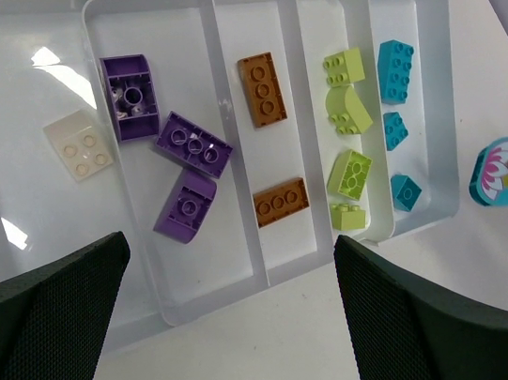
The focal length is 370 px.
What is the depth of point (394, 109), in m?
0.429
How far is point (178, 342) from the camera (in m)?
0.356
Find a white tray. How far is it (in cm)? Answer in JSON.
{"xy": [23, 56], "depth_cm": 27.2}
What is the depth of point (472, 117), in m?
0.491
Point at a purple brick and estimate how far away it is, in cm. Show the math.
Pixel: (181, 139)
Edge pixels: (185, 161), (203, 129)
Size in pixels = √((203 − 185)² + (161 − 129)²) = 37 px
True size ≈ 3.1 cm
Distance = focal length × true size / size in pixels = 370 × 3.1 / 37 = 31.0 cm
